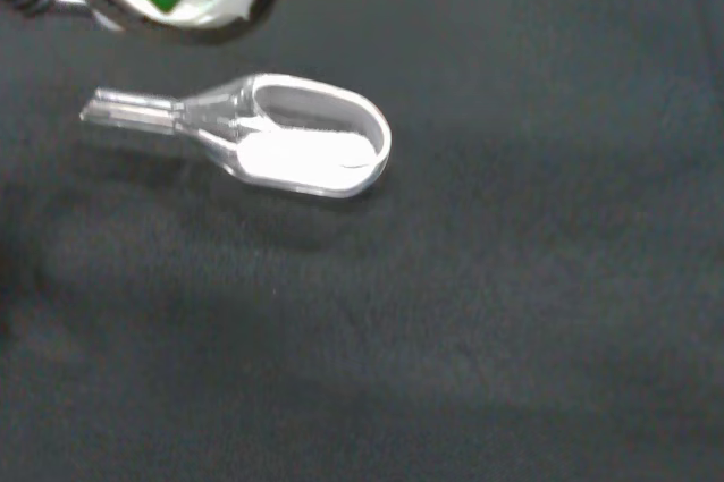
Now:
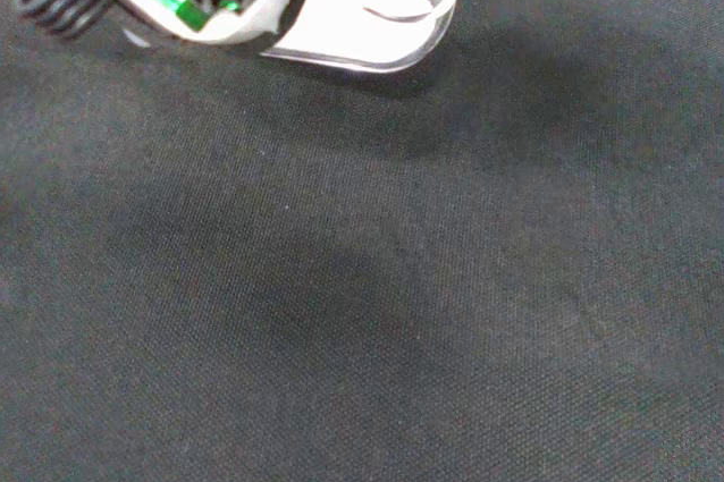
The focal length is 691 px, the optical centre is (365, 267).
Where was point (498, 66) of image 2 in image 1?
[420, 191]
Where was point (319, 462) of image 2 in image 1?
[299, 463]
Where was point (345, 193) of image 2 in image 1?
[315, 281]
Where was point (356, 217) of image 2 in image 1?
[323, 298]
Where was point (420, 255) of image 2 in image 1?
[366, 324]
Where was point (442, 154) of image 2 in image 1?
[381, 254]
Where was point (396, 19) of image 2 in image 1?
[350, 167]
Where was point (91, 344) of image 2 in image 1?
[143, 388]
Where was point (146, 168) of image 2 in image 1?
[176, 265]
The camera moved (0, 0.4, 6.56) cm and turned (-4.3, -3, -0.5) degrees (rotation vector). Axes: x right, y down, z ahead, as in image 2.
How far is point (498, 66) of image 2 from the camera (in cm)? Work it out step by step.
In image 1: (420, 191)
Lens distortion: small
Without the rotation = (420, 191) rotated by (4.3, 3, 0.5) degrees = (458, 138)
Shift in y = 138 − 66 = 72 px
Pixels from centre = 138 − 267 = -129 px
Depth = (focal length × move down − pixels from centre × move ahead) ÷ shift = (691 × 0.4 − (-129) × 6.56) ÷ 72 = (276.4 − (-846.24)) ÷ 72 = 1122.64 ÷ 72 = 15.6 cm
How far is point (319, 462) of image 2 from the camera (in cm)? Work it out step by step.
In image 1: (299, 463)
Lens distortion: small
Without the rotation = (299, 463) rotated by (4.3, 3, 0.5) degrees = (335, 407)
Shift in y = 407 − 462 = -55 px
Pixels from centre = 407 − 267 = 140 px
Depth = (focal length × move down − pixels from centre × move ahead) ÷ shift = (691 × 0.4 − 140 × 6.56) ÷ (-55) = (276.4 − 918.4) ÷ (-55) = -642 ÷ (-55) = 11.7 cm
